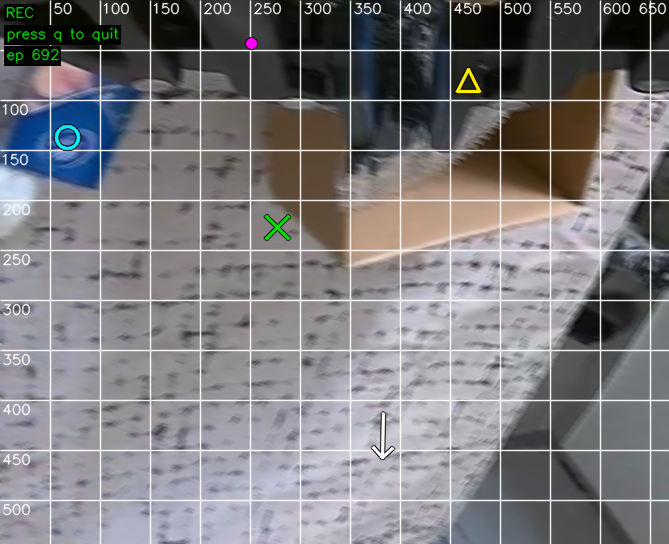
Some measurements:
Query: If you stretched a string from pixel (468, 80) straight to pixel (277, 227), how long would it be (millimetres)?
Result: 312mm.
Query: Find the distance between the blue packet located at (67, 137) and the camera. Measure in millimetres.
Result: 287mm.
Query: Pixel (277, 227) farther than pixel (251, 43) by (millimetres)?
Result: 325mm.
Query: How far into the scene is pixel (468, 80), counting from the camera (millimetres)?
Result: 100mm.
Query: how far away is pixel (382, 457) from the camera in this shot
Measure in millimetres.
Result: 615mm.
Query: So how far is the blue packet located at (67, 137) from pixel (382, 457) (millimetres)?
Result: 434mm.
